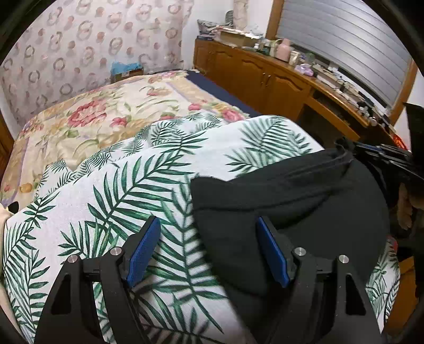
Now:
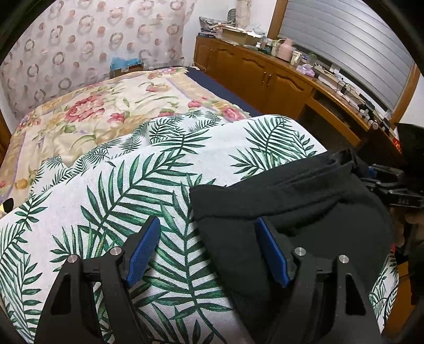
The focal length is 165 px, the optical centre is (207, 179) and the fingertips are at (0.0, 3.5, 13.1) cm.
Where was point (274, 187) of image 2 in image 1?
[270, 181]
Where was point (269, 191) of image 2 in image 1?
[266, 185]
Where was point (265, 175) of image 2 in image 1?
[260, 171]
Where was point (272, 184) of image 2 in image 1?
[267, 179]
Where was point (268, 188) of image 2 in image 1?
[265, 182]
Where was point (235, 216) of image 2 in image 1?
[232, 208]
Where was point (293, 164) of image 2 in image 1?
[287, 161]
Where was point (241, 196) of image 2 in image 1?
[239, 189]
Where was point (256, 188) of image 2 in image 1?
[252, 182]
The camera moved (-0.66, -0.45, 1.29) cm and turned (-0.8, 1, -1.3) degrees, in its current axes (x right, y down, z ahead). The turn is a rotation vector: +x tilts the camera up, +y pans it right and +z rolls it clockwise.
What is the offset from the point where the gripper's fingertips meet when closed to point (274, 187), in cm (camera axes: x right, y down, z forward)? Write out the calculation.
Same point in image 1: (270, 181)
Lens distortion: too large to triangulate
Depth ~ 14.6 cm
Right of the camera ~ 6.3 cm
Down from the camera ~ 0.8 cm
From the fingertips = (right, down, depth) - fingertips = (6.3, 0.8, 14.6) - (0.0, 3.5, 13.1) = (6.3, -2.7, 1.5) cm
Would the fingertips close on that exact spot? no
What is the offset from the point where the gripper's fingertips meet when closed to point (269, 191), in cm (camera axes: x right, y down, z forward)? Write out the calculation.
Same point in image 1: (266, 185)
Lens distortion: too large to triangulate
Depth ~ 14.0 cm
Right of the camera ~ 5.6 cm
Down from the camera ~ 1.1 cm
From the fingertips = (right, down, depth) - fingertips = (5.6, 1.1, 14.0) - (0.0, 3.5, 13.1) = (5.6, -2.4, 0.9) cm
Would the fingertips close on that exact spot? no
